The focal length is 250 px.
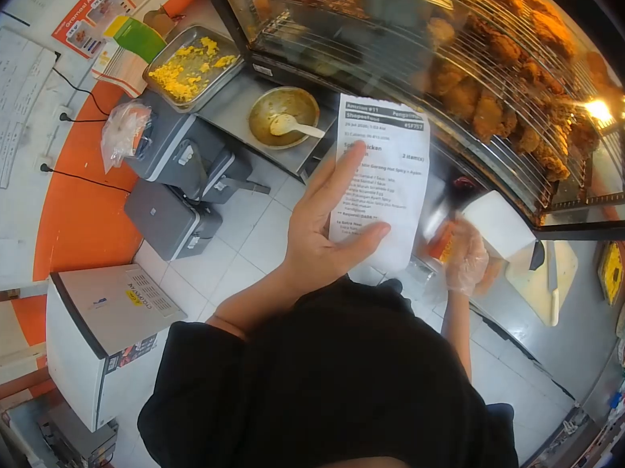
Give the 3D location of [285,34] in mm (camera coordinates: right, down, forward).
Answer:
(-59, -485, 448)

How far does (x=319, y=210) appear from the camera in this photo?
19.2 cm

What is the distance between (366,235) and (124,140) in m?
0.828

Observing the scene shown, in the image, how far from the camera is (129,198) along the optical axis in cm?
118.5

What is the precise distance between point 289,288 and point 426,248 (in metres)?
0.466

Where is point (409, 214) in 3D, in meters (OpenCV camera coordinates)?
(0.085, -0.017, 0.203)

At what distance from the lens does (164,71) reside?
25.07 inches

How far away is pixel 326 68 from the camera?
0.498 metres

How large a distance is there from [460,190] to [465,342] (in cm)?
34.0

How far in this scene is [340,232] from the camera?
220 millimetres

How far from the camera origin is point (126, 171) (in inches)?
42.79

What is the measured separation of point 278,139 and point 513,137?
56.8 cm

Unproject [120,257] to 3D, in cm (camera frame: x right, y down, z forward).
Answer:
(-134.5, 16.4, 133.9)

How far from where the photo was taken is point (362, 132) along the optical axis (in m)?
0.179

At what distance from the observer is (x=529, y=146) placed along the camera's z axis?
355mm

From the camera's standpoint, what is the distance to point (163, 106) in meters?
0.710
